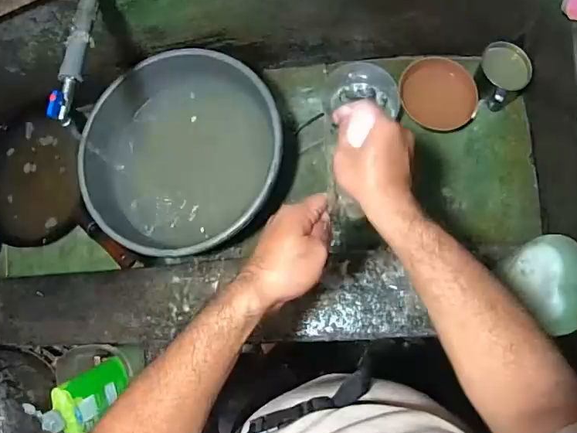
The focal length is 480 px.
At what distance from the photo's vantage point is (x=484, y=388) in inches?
13.91

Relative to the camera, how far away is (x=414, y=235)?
16.71 inches

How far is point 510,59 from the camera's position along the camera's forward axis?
814 mm

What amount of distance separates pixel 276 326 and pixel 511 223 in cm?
52.2

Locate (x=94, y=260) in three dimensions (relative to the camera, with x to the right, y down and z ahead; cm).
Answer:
(-43.5, 9.1, 100.2)

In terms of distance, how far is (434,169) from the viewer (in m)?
0.917

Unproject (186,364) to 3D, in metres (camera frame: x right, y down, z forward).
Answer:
(-0.087, 0.124, 0.381)

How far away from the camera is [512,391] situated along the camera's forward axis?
332 mm

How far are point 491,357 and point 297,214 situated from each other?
0.712ft

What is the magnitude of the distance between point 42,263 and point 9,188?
0.202 m

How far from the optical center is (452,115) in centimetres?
82.3

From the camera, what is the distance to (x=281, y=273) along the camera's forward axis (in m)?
0.418

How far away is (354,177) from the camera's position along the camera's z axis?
0.449 metres

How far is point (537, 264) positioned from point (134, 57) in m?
0.792

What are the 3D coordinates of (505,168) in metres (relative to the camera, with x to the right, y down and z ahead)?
(0.440, -0.107, 0.894)

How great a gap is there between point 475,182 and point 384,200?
0.548m

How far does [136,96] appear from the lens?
93.1 cm
